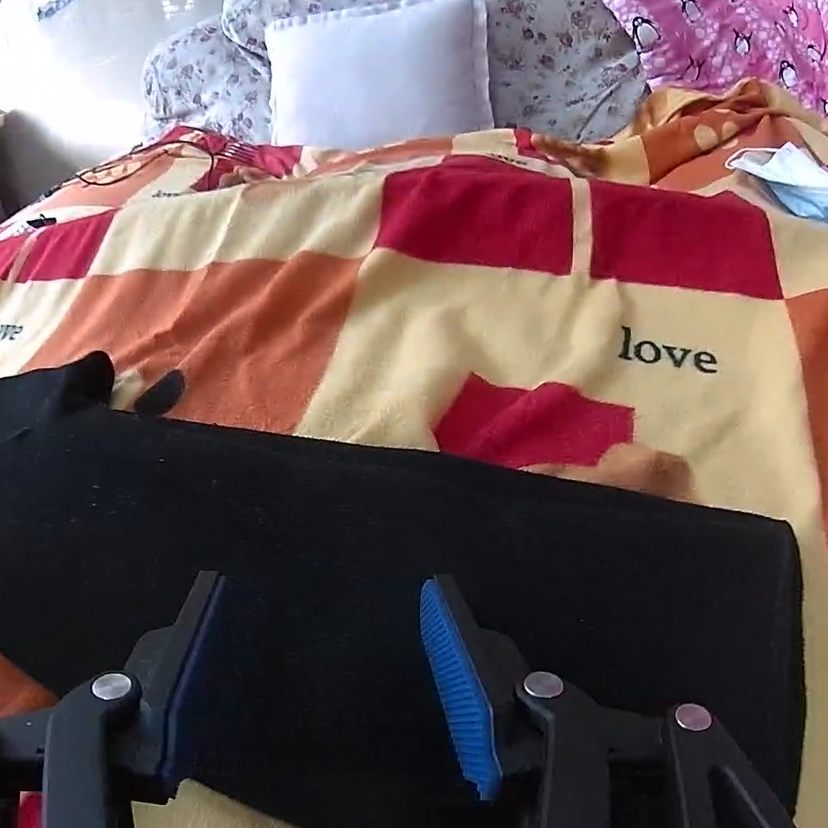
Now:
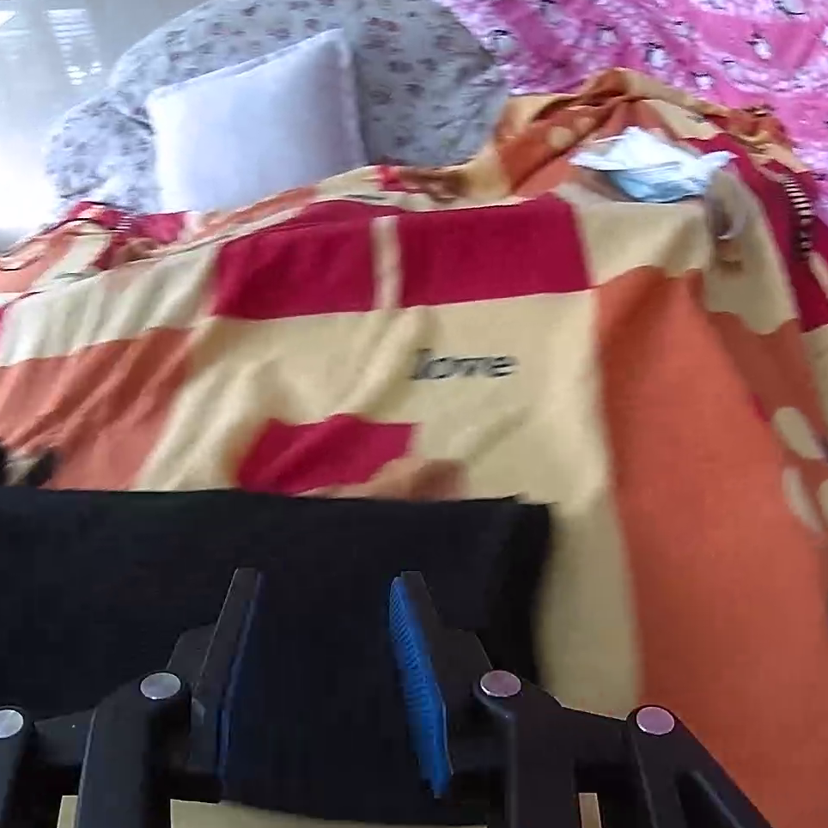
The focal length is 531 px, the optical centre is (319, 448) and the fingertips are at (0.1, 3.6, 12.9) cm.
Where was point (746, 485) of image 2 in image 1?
out of view
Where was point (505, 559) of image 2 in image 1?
[791, 580]
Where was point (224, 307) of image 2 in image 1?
[397, 240]
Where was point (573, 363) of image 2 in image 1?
[782, 374]
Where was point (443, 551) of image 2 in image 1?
[731, 564]
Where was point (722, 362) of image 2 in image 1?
out of view
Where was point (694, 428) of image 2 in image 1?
out of view
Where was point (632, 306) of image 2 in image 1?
[823, 326]
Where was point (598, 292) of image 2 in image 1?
[790, 305]
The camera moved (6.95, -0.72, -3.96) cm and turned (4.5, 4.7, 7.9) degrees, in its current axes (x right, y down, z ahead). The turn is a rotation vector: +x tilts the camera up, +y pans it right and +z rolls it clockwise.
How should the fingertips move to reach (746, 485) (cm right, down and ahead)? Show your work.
Same point in image 1: out of view, so can't triangulate
Depth ≈ 15.4 cm
Right of the camera ≈ 16.4 cm
Down from the camera ≈ 1.4 cm
From the fingertips = (right, down, depth) - fingertips = (16.4, 1.4, 15.4) - (0.1, 3.6, 12.9) = (16.3, -2.2, 2.5) cm
Between the fingers? no
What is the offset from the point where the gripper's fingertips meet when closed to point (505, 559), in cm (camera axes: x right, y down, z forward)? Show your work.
Same point in image 1: (791, 580)
Lens distortion: too large to triangulate
Depth ≈ 16.0 cm
Right of the camera ≈ 5.9 cm
Down from the camera ≈ 3.5 cm
From the fingertips = (right, down, depth) - fingertips = (5.9, 3.5, 16.0) - (0.1, 3.6, 12.9) = (5.8, -0.1, 3.1) cm
Between the fingers? no
